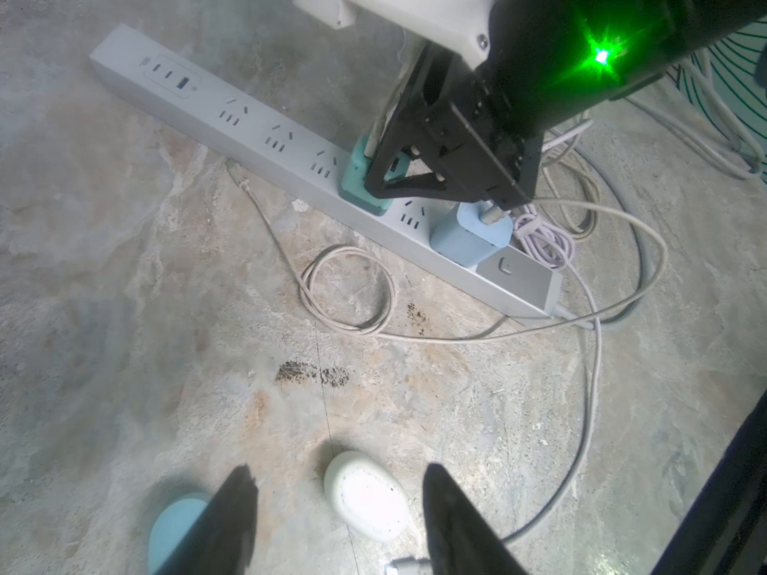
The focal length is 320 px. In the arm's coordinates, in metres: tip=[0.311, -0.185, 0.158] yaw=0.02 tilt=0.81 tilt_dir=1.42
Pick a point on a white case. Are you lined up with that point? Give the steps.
White case: pixel (366, 496)
Where the gripper would land if lowered vertically: (301, 436)
Error right in the picture ~ 0.040 m
Error up in the picture ~ -0.032 m
Picture right, in the arm's axes = (cos(yaw), sin(yaw)) = (cos(0.02), sin(0.02)) = (1.000, 0.020)
Picture up, in the arm's axes = (-sin(yaw), cos(yaw)) = (-0.020, 1.000)
Move = error right * picture right + error up * picture up = 0.040 * (1.000, 0.020) + (-0.032) * (-0.020, 1.000) = (0.041, -0.031) m
Goal = tip + move = (0.311, -0.185) + (0.041, -0.031) = (0.352, -0.216) m
Distance to move = sqrt(0.041**2 + (-0.031)**2) = 0.051 m
Lined up (within 0.02 m)? 0.051 >= 0.02, so no
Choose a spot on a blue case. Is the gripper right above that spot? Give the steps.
Blue case: pixel (176, 523)
Where the gripper would land if lowered vertically: (301, 436)
Error right in the picture ~ -0.073 m
Error up in the picture ~ -0.042 m
Picture right, in the arm's axes = (cos(yaw), sin(yaw)) = (cos(0.02), sin(0.02)) = (1.000, 0.020)
Picture up, in the arm's axes = (-sin(yaw), cos(yaw)) = (-0.020, 1.000)
Move = error right * picture right + error up * picture up = -0.073 * (1.000, 0.020) + (-0.042) * (-0.020, 1.000) = (-0.072, -0.043) m
Goal = tip + move = (0.311, -0.185) + (-0.072, -0.043) = (0.239, -0.228) m
Distance to move = sqrt((-0.072)**2 + (-0.043)**2) = 0.084 m
Lined up (within 0.02 m)? 0.084 >= 0.02, so no
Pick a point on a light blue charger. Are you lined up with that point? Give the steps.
Light blue charger: pixel (465, 239)
Where the gripper would land if lowered vertically: (301, 436)
Error right in the picture ~ 0.114 m
Error up in the picture ~ 0.129 m
Picture right, in the arm's axes = (cos(yaw), sin(yaw)) = (cos(0.02), sin(0.02)) = (1.000, 0.020)
Picture up, in the arm's axes = (-sin(yaw), cos(yaw)) = (-0.020, 1.000)
Move = error right * picture right + error up * picture up = 0.114 * (1.000, 0.020) + 0.129 * (-0.020, 1.000) = (0.111, 0.131) m
Goal = tip + move = (0.311, -0.185) + (0.111, 0.131) = (0.422, -0.054) m
Distance to move = sqrt(0.111**2 + 0.131**2) = 0.172 m
Lined up (within 0.02 m)? 0.172 >= 0.02, so no
